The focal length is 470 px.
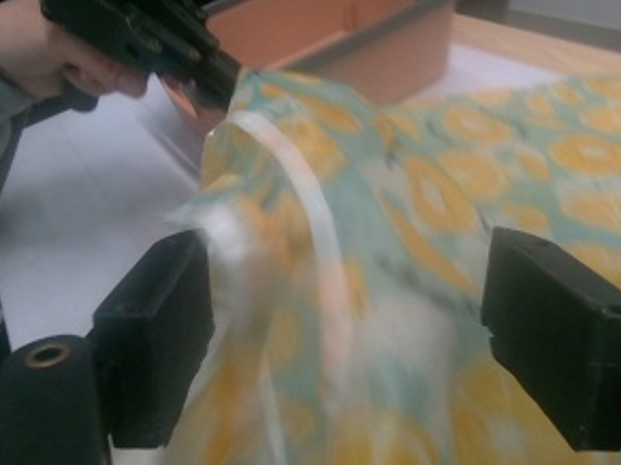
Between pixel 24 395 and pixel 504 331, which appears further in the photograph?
pixel 504 331

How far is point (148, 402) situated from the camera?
7.1 cm

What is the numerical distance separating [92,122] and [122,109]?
0.120 ft

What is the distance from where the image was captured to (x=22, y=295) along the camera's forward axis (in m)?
0.356

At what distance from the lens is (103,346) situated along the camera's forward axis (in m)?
0.069

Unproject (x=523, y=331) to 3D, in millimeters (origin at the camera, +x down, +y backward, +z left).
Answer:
(19, -88, -40)

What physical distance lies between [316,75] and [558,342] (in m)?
0.320

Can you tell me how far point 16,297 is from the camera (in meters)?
0.355

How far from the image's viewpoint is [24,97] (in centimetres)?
30.6

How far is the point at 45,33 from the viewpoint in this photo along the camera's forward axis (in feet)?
0.847

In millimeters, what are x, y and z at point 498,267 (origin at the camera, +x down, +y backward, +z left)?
(7, -96, -39)

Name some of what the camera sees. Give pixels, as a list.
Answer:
- pale strap [314,225]

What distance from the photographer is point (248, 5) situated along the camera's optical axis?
50.1 cm

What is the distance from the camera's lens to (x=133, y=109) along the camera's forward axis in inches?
20.83

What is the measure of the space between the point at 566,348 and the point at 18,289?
39.6cm

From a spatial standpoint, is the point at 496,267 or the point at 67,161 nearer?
the point at 496,267

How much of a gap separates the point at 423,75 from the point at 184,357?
416mm
